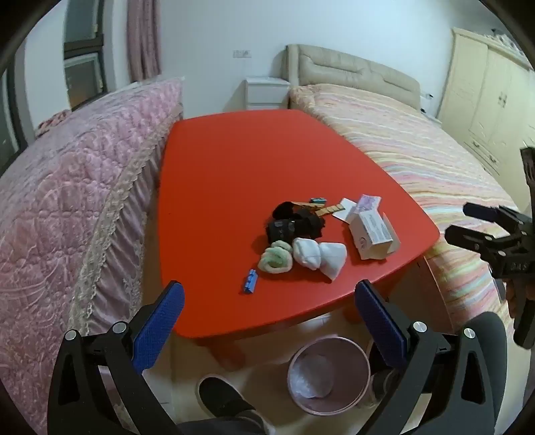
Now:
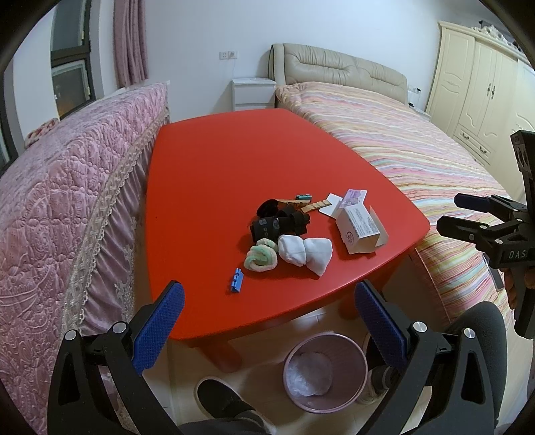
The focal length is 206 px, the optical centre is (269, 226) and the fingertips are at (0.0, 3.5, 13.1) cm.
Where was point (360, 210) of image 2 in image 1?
[374, 217]
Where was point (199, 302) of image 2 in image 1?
[212, 301]
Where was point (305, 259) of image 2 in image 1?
[319, 263]
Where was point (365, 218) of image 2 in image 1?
[378, 224]
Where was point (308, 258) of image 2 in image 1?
[322, 262]
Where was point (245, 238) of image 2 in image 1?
[260, 239]
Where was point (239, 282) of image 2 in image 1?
[253, 283]
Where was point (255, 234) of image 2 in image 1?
[271, 236]
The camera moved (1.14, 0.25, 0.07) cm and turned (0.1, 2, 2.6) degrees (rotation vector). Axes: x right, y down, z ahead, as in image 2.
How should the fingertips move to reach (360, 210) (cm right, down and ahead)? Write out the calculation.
Same point in image 1: (374, 217)
Lens distortion: small
With the camera's turn undone = (374, 217) rotated by (-0.1, -2, -2.6) degrees = (365, 213)
Parallax in x = 365 - 360 = 5 px, too small to triangulate
Depth by eye ≈ 29.0 cm
Right of the camera ≈ 13.7 cm
Down from the camera ≈ -2.4 cm
Offset = (right, down, depth) - fingertips = (13.7, -2.4, 29.0) - (0.0, 3.5, 13.1) = (13.7, -5.9, 15.9) cm
Between the fingers? no
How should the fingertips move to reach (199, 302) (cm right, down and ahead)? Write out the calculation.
Same point in image 1: (212, 301)
Lens distortion: small
With the camera's turn undone = (212, 301) rotated by (-0.1, -2, -2.6) degrees = (208, 305)
Parallax in x = 208 - 199 = 9 px, too small to triangulate
Depth by eye ≈ 22.5 cm
Right of the camera ≈ -8.4 cm
Down from the camera ≈ 9.0 cm
Offset = (right, down, depth) - fingertips = (-8.4, 9.0, 22.5) - (0.0, 3.5, 13.1) = (-8.4, 5.5, 9.4) cm
Between the fingers? no
